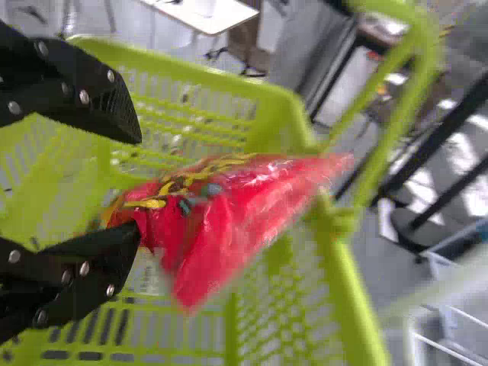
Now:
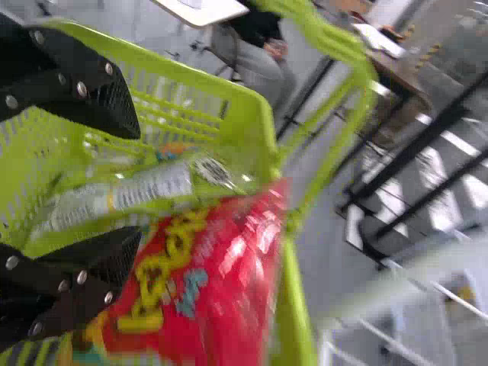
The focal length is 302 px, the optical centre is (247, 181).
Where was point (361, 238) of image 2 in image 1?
[396, 231]
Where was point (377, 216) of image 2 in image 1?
[409, 207]
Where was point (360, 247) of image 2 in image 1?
[395, 240]
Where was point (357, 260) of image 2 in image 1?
[394, 254]
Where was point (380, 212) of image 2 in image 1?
[412, 203]
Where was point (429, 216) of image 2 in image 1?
[464, 204]
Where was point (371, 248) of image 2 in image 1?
[407, 240]
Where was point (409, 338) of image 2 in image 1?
[461, 332]
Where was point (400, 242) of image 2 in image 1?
[438, 232]
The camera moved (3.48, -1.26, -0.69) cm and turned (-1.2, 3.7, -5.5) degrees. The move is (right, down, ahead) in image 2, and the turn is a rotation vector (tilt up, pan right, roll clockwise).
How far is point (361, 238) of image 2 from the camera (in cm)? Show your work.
In image 1: (396, 231)
Lens distortion: small
Without the rotation = (396, 231) rotated by (1.2, -3.7, 5.5) degrees = (367, 236)
Disparity in x = 367 − 361 = 6 px, too small to triangulate
Depth by eye ≈ 193.6 cm
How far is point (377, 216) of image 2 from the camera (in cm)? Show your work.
In image 1: (409, 207)
Lens distortion: small
Without the rotation = (409, 207) rotated by (1.2, -3.7, 5.5) degrees = (382, 214)
Disparity in x = 382 − 377 = 5 px, too small to triangulate
Depth by eye ≈ 219.3 cm
